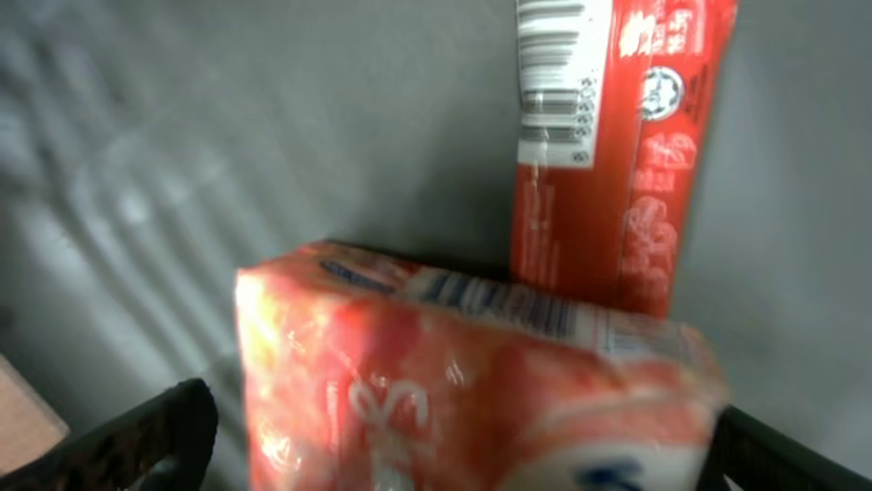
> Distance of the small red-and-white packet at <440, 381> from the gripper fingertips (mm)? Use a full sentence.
Measured at the fingertips, my distance to the small red-and-white packet at <440, 381> is 34mm.
